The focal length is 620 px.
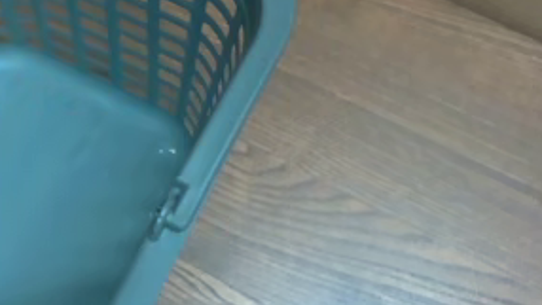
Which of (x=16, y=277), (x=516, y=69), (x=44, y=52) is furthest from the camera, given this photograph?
(x=516, y=69)

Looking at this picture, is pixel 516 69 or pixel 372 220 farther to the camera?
pixel 516 69

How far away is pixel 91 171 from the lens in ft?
1.79

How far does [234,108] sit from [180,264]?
0.929ft

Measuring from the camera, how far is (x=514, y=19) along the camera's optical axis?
2.193ft

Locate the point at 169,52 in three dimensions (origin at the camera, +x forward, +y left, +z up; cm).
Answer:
(44.6, 7.5, 7.4)

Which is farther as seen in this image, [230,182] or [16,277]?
[230,182]

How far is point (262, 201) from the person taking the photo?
57.1 centimetres

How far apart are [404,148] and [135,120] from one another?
25.9cm

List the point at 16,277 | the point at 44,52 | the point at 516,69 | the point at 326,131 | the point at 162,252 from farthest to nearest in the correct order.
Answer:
the point at 516,69 → the point at 326,131 → the point at 44,52 → the point at 16,277 → the point at 162,252

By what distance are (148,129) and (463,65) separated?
1.088 ft

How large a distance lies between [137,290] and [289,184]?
0.32 m

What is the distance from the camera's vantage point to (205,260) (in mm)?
546

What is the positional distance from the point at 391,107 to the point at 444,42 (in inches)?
3.97

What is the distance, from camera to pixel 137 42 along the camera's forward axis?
462 millimetres

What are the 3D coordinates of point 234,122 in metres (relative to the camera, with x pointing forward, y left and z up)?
(0.290, 0.018, 0.015)

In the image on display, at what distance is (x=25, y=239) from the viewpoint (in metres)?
0.52

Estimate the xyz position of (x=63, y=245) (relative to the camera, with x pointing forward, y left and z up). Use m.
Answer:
(0.523, 0.177, -0.079)

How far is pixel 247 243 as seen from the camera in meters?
0.56

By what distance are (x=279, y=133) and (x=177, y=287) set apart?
0.17 m

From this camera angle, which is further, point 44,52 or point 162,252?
point 44,52

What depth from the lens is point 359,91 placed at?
2.038ft

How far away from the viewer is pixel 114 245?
52.8 centimetres
